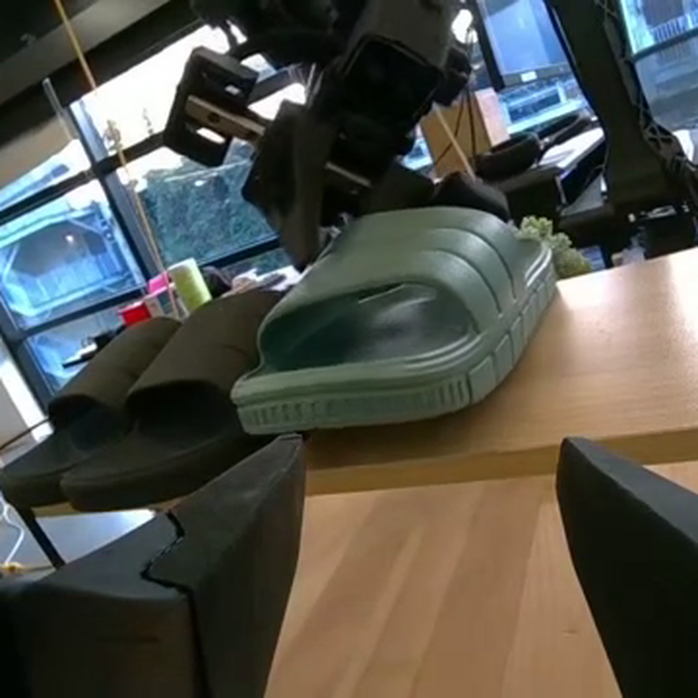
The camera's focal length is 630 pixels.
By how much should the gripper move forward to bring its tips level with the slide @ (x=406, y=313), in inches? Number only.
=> 6
